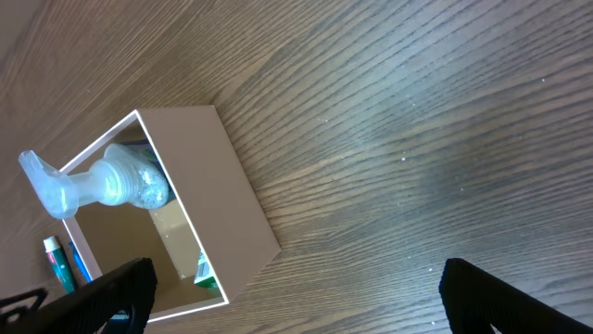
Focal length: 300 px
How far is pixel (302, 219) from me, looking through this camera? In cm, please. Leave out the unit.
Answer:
33.0
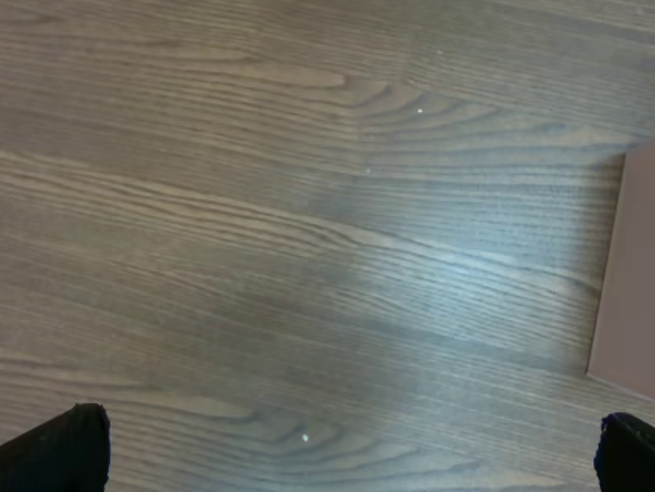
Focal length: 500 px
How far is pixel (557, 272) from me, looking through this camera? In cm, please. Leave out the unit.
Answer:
38.9
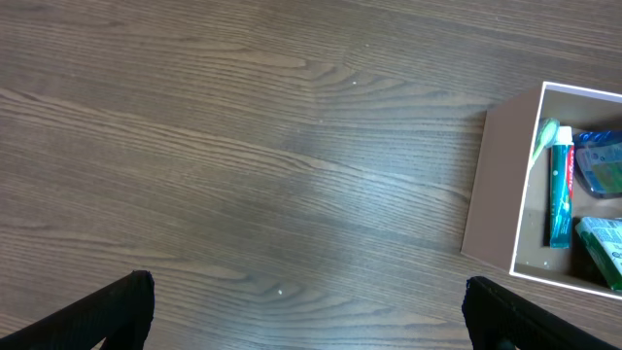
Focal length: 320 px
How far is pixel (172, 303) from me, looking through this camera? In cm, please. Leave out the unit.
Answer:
39.8
